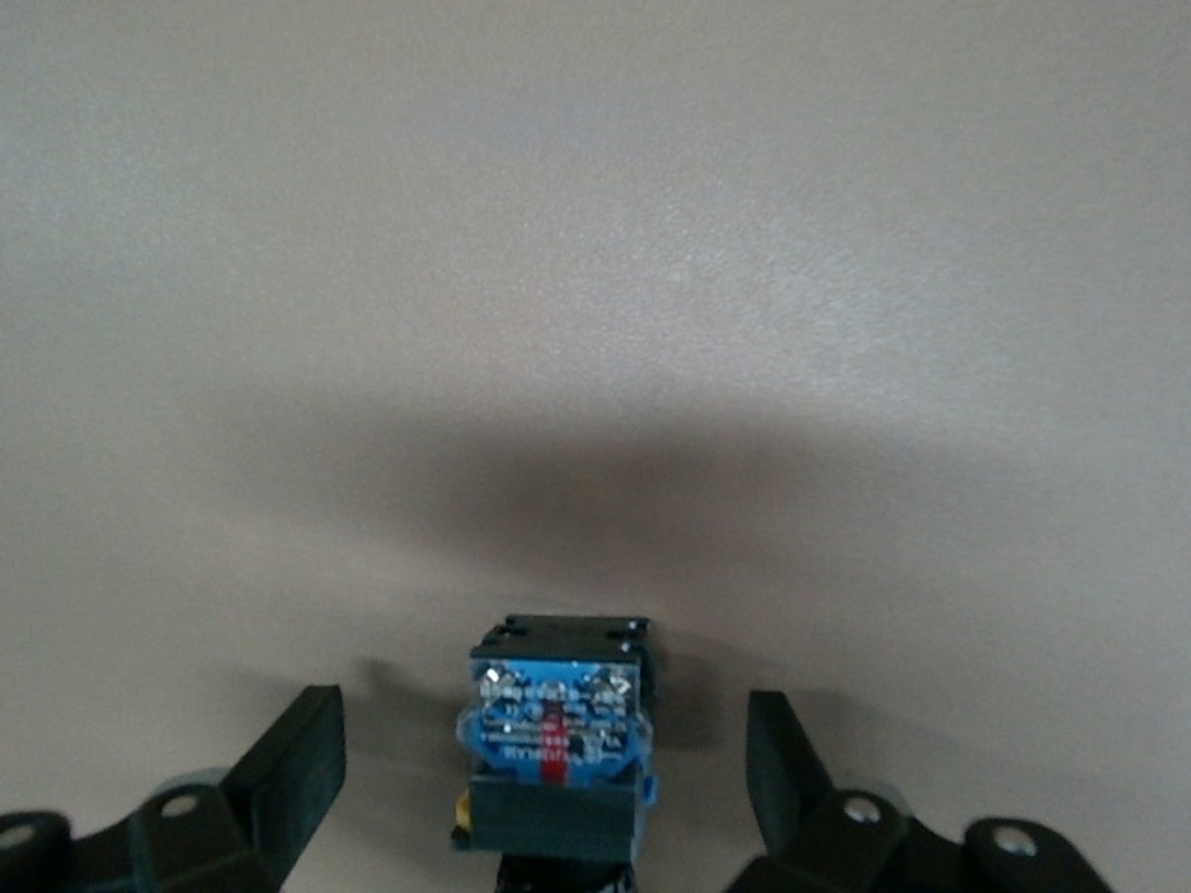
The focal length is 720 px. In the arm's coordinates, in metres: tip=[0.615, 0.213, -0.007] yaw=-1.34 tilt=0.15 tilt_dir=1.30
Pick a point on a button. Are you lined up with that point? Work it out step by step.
Button: at (555, 728)
Spot straight below the gripper: (552, 711)
Gap right in the image ~ 0.007 m
Gap up in the image ~ 0.012 m (measured parallel to the ground, though from here the point appears below the landing spot)
Image right, in the arm's axes = (cos(yaw), sin(yaw)) = (cos(-1.34), sin(-1.34)) = (0.229, -0.973)
Image up, in the arm's axes = (-sin(yaw), cos(yaw)) = (0.973, 0.229)
Move = gap right * image right + gap up * image up = 0.007 * (0.229, -0.973) + 0.012 * (0.973, 0.229) = (0.013, -0.004) m
Goal = tip + move = (0.615, 0.213) + (0.013, -0.004) = (0.628, 0.209) m
Distance to move = sqrt(0.013**2 + (-0.004)**2) = 0.014 m
Lined up (within 0.02 m)? 0.014 < 0.02, so yes
